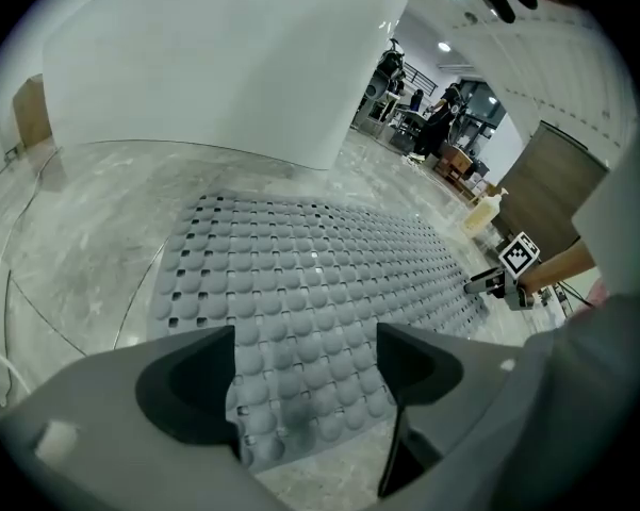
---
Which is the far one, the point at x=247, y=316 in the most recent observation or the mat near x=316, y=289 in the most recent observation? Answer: mat near x=316, y=289 in the most recent observation
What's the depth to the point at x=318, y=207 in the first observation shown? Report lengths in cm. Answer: 31
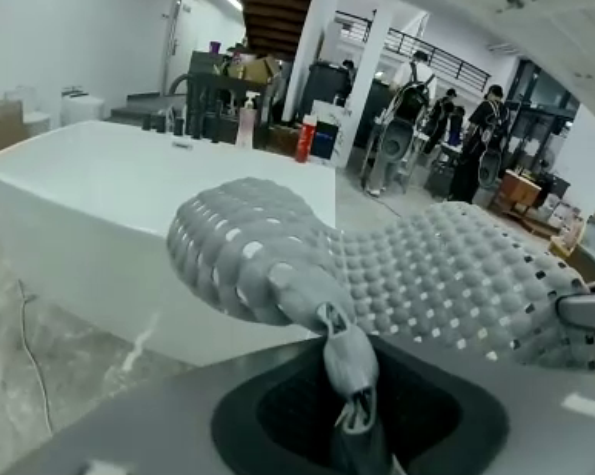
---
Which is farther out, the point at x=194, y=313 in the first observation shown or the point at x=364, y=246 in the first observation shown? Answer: point at x=364, y=246 in the first observation shown
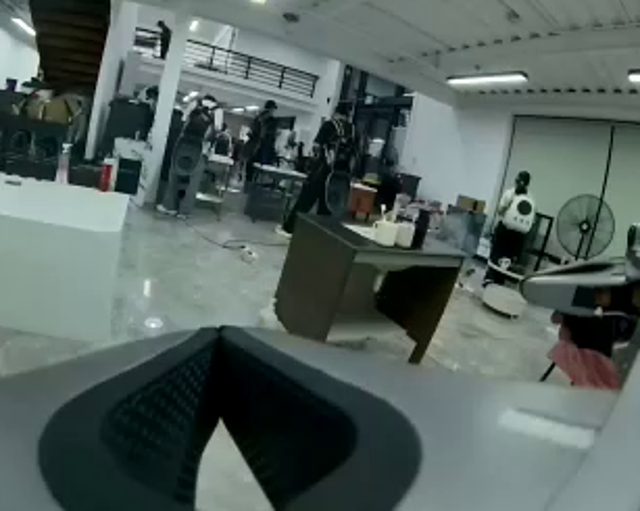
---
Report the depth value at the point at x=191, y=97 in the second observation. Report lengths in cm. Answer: 268
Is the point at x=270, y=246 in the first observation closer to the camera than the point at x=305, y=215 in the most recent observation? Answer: Yep
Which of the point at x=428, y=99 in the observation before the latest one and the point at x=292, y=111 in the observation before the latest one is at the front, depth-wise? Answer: point at x=428, y=99 in the observation before the latest one
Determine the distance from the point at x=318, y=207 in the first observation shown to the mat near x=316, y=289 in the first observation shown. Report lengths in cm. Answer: 18
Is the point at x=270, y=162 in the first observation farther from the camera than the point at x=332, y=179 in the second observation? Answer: Nope
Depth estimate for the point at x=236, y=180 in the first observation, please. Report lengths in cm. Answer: 28
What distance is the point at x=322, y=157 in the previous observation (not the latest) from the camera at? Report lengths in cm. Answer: 275
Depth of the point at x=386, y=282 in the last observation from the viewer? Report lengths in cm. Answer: 212
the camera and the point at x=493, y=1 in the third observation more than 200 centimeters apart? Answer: Yep
